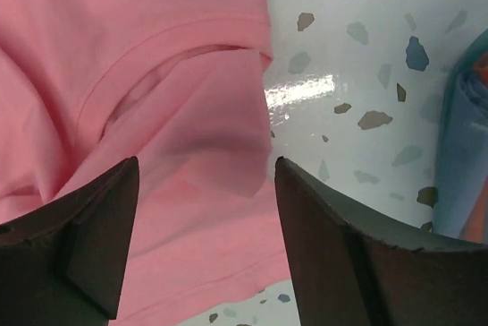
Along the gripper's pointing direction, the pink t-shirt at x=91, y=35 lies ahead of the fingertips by 0.080 m.
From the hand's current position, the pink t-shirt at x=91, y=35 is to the left.
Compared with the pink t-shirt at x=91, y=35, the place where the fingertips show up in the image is lower.
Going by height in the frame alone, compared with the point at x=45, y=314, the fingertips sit higher.
